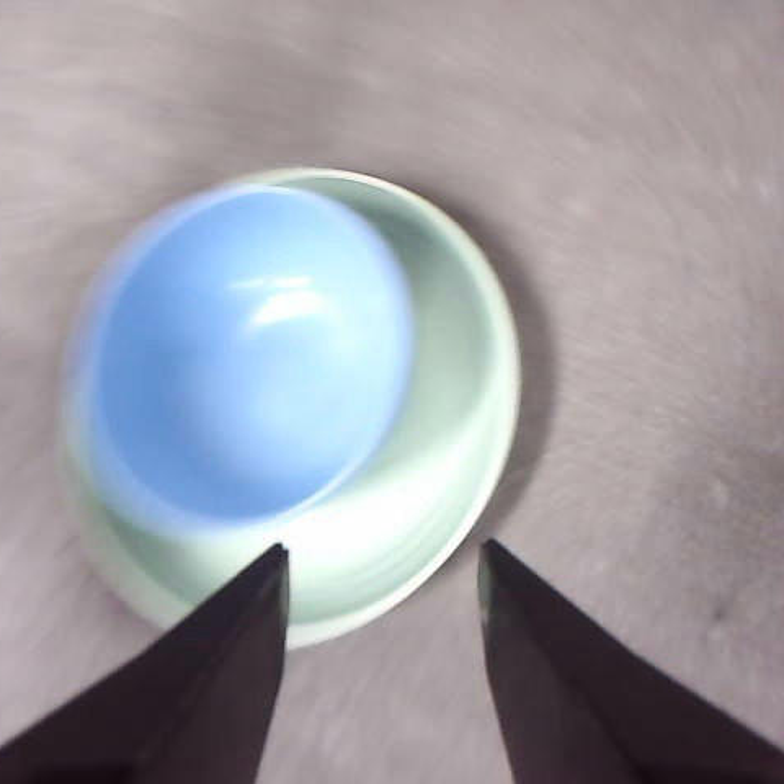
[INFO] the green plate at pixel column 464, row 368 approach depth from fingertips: 17 centimetres
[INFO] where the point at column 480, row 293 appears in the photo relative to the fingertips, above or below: above
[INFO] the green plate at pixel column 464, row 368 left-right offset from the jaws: right: 3 centimetres
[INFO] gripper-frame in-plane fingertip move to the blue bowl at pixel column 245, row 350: left: 6 centimetres, then down: 3 centimetres
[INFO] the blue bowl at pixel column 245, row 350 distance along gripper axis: 20 centimetres
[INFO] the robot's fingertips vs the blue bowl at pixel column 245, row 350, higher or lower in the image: lower
